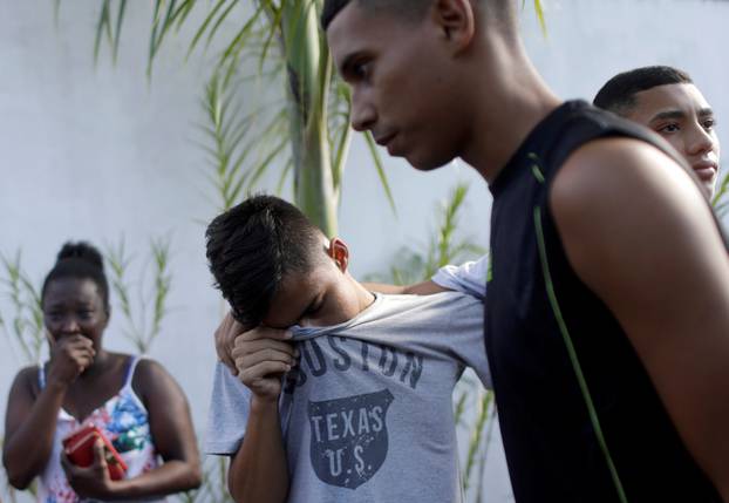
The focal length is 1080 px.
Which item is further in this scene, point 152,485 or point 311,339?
point 152,485

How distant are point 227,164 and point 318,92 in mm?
1749

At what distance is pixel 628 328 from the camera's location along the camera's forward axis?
3.63 ft

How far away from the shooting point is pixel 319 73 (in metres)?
3.13

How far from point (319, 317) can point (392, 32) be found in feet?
3.11

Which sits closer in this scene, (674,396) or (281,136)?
(674,396)

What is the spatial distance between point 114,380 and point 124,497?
40cm

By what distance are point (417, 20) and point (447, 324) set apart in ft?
3.18

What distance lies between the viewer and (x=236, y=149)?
5.13 meters

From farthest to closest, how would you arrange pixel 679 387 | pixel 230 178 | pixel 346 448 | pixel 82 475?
pixel 230 178
pixel 82 475
pixel 346 448
pixel 679 387

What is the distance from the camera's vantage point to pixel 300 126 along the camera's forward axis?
128 inches

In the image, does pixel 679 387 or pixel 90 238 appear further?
pixel 90 238

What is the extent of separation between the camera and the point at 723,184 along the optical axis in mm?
3084

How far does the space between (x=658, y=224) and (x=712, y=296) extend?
88mm

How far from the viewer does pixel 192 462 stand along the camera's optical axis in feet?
11.4

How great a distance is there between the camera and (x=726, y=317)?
1.06 metres

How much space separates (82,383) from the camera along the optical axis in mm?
3555

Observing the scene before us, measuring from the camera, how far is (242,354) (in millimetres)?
2094

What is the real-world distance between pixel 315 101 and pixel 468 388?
7.85 feet

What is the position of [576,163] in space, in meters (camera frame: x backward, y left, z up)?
(-1.13, -0.22, 0.09)

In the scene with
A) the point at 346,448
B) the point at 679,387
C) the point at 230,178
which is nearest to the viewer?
the point at 679,387

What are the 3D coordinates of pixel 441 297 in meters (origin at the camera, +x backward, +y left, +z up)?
(-2.24, -0.16, -0.09)

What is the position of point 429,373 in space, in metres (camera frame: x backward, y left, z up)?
(-2.18, -0.13, -0.25)
